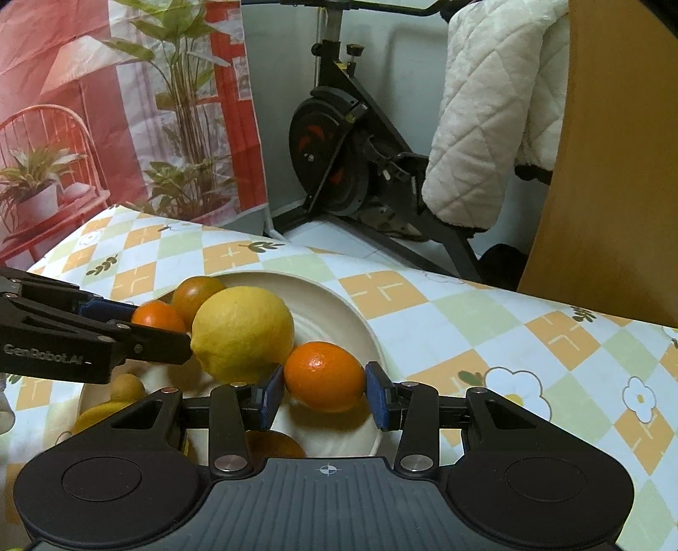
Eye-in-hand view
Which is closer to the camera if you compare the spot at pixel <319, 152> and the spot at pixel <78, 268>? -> the spot at pixel <78, 268>
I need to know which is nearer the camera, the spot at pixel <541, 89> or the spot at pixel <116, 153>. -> the spot at pixel <541, 89>
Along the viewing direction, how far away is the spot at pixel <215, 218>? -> 0.977 m
